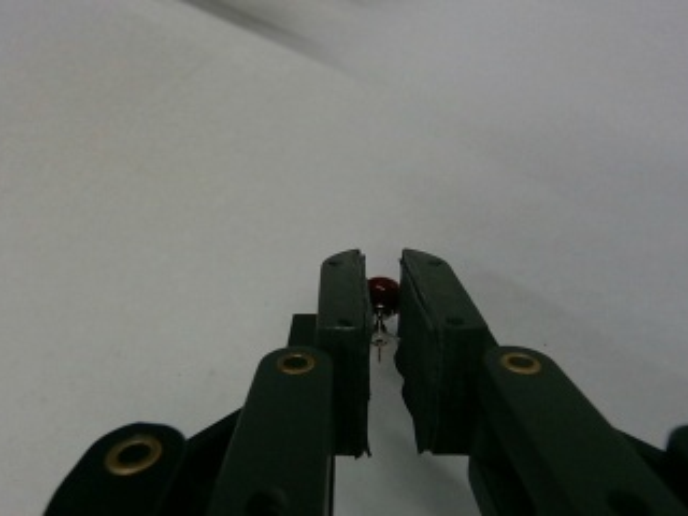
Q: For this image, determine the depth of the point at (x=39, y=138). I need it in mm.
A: 179
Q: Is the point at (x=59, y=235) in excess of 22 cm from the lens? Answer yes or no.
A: no
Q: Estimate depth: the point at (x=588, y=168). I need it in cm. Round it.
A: 14
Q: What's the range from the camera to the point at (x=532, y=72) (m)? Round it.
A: 0.16
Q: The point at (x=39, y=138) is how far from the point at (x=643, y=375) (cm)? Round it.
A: 21
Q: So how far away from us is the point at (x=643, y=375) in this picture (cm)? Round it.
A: 11
